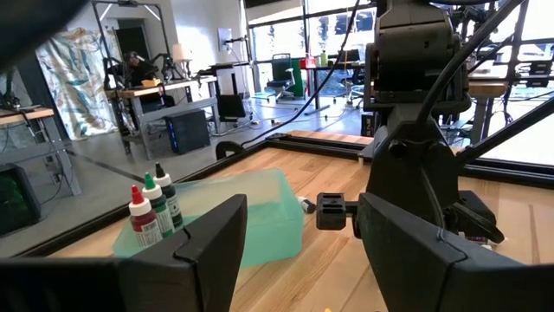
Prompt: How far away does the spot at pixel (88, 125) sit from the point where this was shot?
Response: Looks like 167.6 inches.

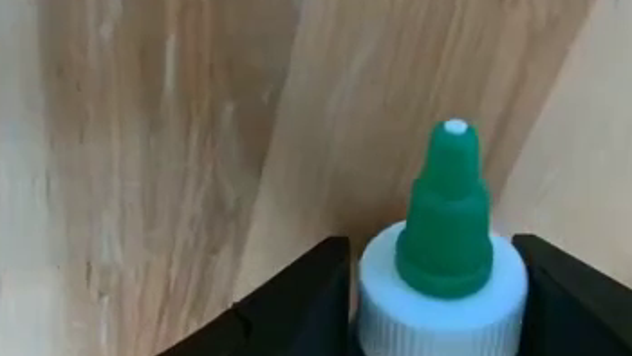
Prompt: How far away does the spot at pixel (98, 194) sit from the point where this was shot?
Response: Looks like 4.0 inches.

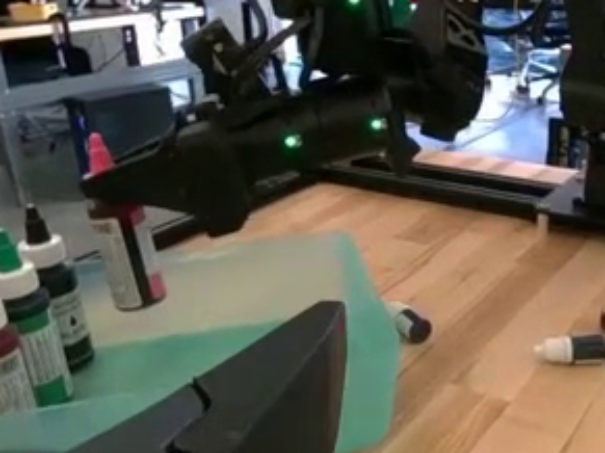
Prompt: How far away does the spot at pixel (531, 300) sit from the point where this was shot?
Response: Looks like 20.9 inches.

